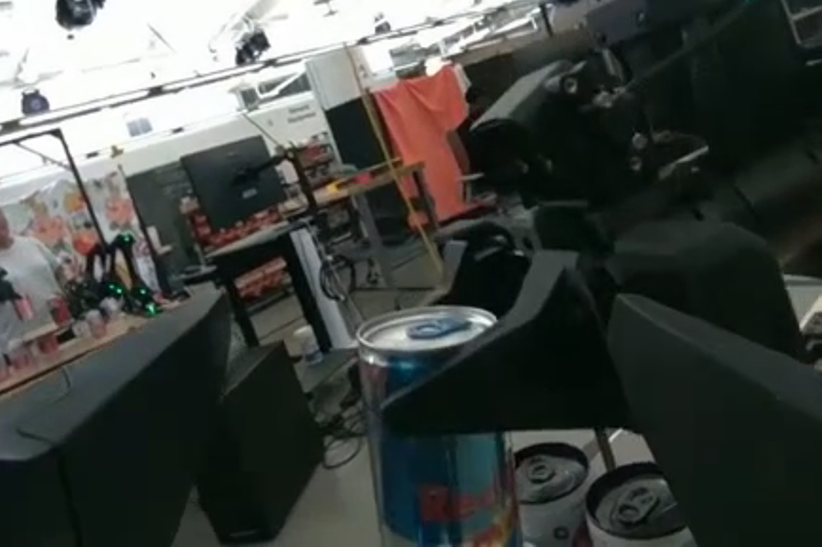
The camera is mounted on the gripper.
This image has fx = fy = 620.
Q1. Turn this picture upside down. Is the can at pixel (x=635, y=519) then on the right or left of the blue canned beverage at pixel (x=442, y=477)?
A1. left

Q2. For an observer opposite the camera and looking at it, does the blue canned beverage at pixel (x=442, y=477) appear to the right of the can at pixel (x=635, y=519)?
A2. yes

